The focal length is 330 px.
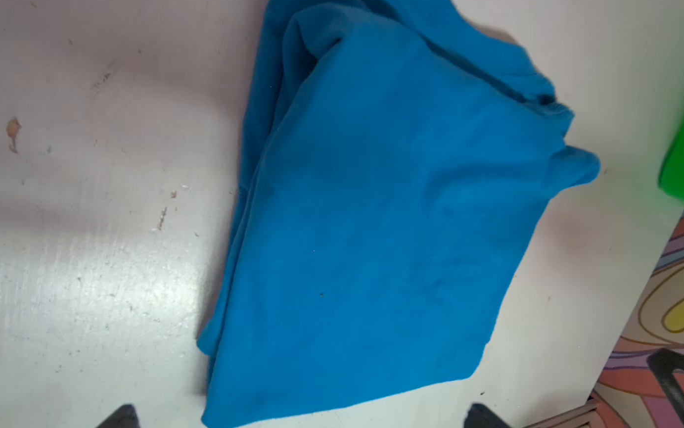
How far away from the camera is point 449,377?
28.1 centimetres

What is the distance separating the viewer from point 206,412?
0.527 feet

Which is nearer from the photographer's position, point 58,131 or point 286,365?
point 58,131

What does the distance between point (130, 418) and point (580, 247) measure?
1.473 ft

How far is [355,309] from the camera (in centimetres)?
19.4

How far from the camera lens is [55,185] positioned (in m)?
0.114

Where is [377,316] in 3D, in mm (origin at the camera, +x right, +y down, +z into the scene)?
(21, 60, 205)

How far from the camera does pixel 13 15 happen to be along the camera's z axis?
0.322 ft

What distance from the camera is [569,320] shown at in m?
0.447

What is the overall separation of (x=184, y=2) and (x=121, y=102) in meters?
0.043

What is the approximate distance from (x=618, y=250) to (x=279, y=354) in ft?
1.584

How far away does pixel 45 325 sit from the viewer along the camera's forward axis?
0.399 ft

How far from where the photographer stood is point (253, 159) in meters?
0.152

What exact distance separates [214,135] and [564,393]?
2.015 ft

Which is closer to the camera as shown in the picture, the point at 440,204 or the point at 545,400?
the point at 440,204

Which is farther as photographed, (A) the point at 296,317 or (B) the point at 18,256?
(A) the point at 296,317

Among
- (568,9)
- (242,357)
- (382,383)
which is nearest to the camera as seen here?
(242,357)

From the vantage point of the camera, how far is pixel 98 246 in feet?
0.416

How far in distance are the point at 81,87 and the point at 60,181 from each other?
3.3 centimetres

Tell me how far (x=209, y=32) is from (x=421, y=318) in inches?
7.75

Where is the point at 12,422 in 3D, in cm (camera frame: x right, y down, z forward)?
(-14.3, 8.4, 12.2)

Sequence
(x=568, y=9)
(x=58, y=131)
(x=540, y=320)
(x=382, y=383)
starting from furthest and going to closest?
1. (x=540, y=320)
2. (x=568, y=9)
3. (x=382, y=383)
4. (x=58, y=131)

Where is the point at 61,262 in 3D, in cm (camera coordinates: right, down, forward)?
(-11.3, 1.8, 12.0)
